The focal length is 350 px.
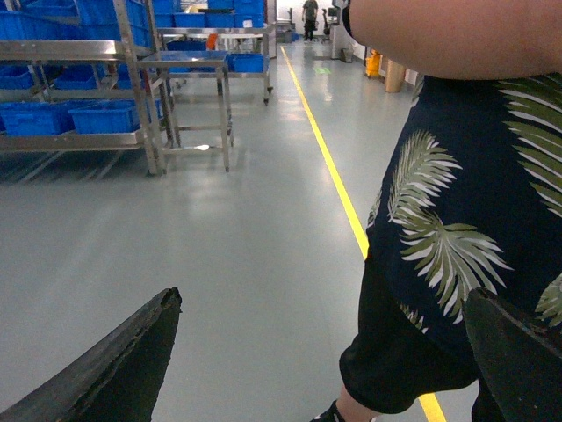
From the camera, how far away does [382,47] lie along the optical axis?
36.5cm

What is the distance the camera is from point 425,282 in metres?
0.404

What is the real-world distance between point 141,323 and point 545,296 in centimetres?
35.7

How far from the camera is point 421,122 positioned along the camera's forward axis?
0.385m

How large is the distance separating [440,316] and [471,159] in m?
0.184

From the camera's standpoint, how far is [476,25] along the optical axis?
10.26 inches

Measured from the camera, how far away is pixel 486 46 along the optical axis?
0.861 ft

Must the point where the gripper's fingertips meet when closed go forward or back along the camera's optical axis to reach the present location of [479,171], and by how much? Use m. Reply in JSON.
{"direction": "forward", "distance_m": 0.213}

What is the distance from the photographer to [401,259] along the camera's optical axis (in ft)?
1.400

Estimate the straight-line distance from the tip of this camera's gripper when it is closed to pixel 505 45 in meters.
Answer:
0.259

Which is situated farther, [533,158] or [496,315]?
[533,158]

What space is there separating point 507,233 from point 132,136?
2.424m

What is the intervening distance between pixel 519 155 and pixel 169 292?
1.014 ft

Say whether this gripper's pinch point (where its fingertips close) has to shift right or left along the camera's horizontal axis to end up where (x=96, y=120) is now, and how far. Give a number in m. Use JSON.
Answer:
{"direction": "left", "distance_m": 1.257}

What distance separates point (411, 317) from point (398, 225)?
0.415 ft

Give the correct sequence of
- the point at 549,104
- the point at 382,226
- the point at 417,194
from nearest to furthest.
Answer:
the point at 549,104 < the point at 417,194 < the point at 382,226

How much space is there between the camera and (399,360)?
532 millimetres

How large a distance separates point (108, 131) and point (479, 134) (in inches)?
97.35

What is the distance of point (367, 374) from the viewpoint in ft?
2.000

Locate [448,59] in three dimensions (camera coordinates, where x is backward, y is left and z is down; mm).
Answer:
(-291, -133, -133)

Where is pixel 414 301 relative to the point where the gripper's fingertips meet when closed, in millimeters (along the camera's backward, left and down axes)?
(-331, -146, 79)

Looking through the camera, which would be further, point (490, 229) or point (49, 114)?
point (49, 114)

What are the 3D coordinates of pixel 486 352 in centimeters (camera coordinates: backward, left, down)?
(-9.0, -5.1, 3.4)

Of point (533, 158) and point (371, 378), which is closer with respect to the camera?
point (533, 158)

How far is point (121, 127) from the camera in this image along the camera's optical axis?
231.4cm

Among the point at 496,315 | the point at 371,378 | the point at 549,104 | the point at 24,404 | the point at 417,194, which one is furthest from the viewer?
the point at 371,378

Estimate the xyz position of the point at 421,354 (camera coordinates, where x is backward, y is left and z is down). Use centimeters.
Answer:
(-48.5, -18.5, 18.8)
